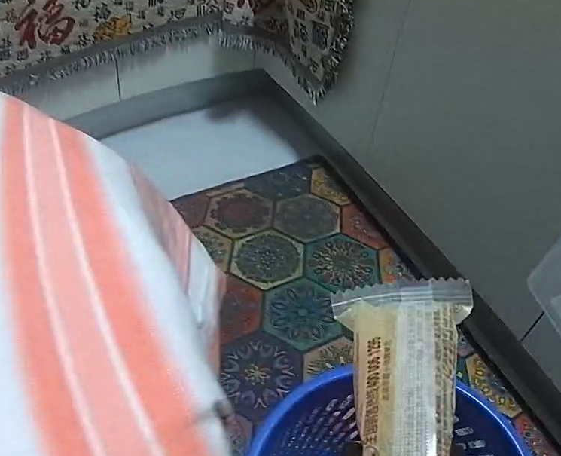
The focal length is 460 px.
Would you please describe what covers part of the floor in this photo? A mat with patterned hexagons
What depth does the camera see point <60, 150> at? Reply in plain English. Roughly 210 millimeters.
distance from camera to the blue basket at <507, 454>? Reply in plain English. 322 millimeters, roughly.
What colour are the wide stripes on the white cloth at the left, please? Orange-pink
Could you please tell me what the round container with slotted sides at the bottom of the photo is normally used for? Holding or carrying items
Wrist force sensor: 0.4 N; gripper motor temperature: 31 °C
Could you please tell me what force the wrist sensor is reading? The wrist force sensor is reading 0.4 N.
What distance separates point <135, 314> from the camera? Reply in plain English. About 142 millimeters from the camera.
